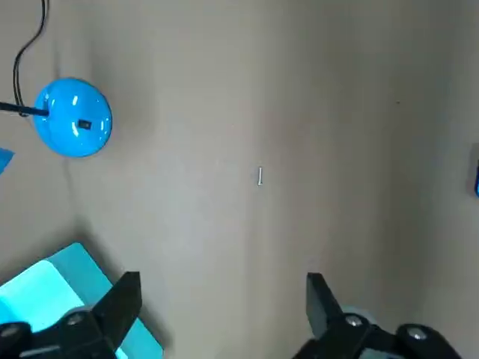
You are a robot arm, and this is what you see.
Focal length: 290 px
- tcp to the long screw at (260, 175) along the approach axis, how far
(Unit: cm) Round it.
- 40 cm
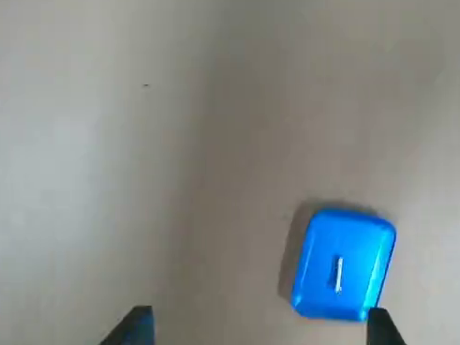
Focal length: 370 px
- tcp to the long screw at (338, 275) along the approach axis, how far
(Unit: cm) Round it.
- 17 cm
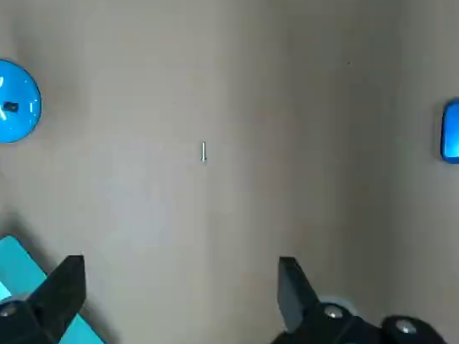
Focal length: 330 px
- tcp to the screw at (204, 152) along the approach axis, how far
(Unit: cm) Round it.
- 42 cm
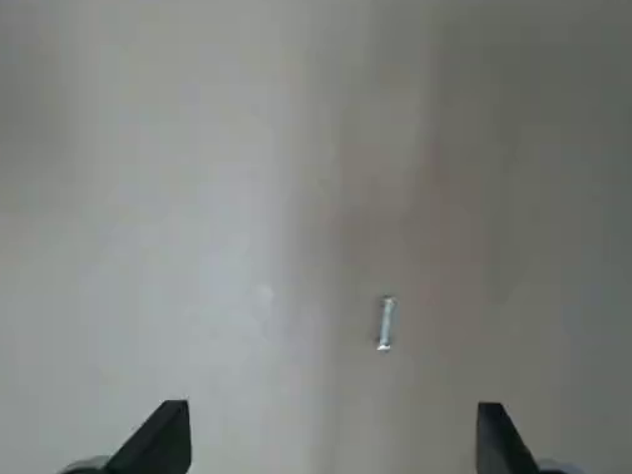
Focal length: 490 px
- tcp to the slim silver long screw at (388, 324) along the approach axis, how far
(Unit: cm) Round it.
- 16 cm
